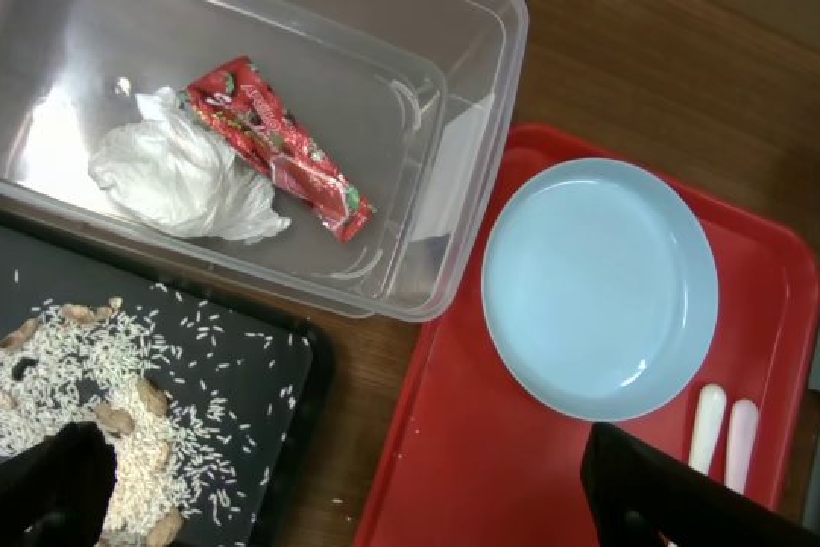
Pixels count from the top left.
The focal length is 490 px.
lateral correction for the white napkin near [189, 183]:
left
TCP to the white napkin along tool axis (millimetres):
202
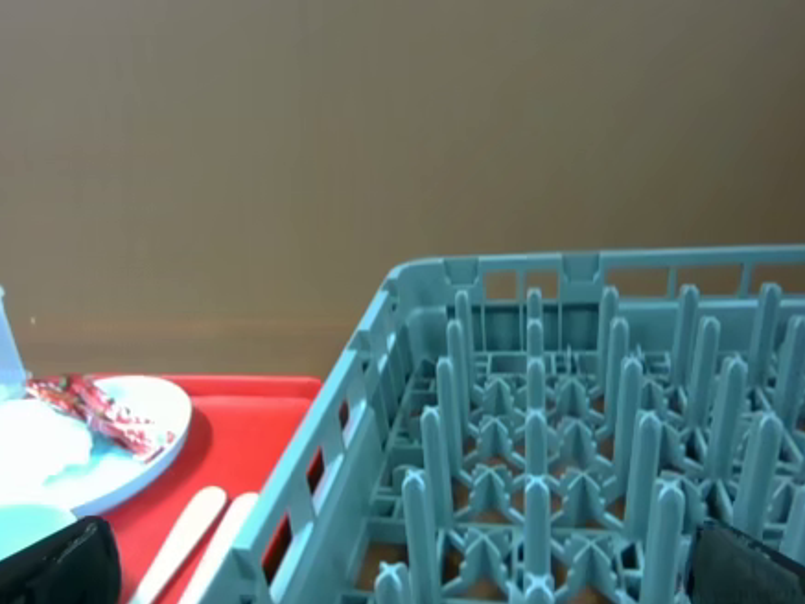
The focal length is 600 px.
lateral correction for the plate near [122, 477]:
left
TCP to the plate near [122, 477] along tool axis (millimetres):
267
